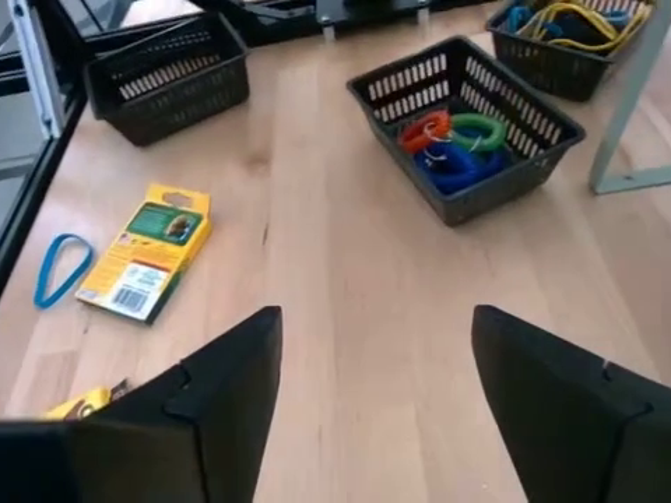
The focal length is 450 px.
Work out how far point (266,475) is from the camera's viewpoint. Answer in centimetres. Around 26.3 cm
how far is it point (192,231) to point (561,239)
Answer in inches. Around 11.0 in
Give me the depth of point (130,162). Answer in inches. Around 17.8 in
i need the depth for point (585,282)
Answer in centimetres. Around 29.5 cm
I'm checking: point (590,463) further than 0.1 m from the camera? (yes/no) No
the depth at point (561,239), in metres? Around 0.316 m
